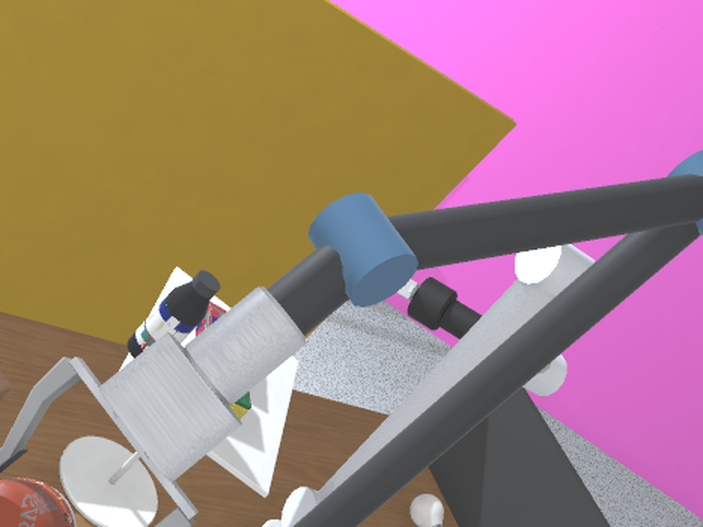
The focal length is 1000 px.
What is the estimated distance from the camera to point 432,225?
70.8 cm

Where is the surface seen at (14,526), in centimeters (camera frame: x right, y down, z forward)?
(-21.0, 16.3, 61.8)

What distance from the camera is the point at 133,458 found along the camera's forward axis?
4.201ft

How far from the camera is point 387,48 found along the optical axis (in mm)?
1786

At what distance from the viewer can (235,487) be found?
1.49 m

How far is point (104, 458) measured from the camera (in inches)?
52.21

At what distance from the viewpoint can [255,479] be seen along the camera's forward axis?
1115mm

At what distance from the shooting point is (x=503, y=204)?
750mm

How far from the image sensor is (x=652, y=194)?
815 mm

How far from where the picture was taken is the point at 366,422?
1.91 meters
